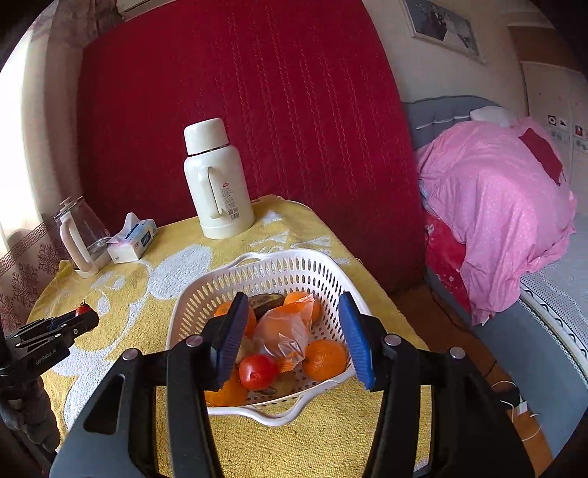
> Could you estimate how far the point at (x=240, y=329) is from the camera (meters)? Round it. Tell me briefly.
In camera coordinates, the point at (x=240, y=329) has a depth of 0.10 meters.
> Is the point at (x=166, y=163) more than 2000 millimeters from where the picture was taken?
Nope
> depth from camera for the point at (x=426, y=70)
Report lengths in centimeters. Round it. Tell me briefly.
From the viewpoint of this photo, the point at (x=426, y=70) is 104 centimeters away.
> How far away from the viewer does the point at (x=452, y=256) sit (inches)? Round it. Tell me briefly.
The depth of the point at (x=452, y=256) is 34 inches.
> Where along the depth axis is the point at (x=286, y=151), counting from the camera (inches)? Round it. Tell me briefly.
The point at (x=286, y=151) is at a depth of 36 inches.
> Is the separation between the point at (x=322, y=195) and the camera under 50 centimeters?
Nope
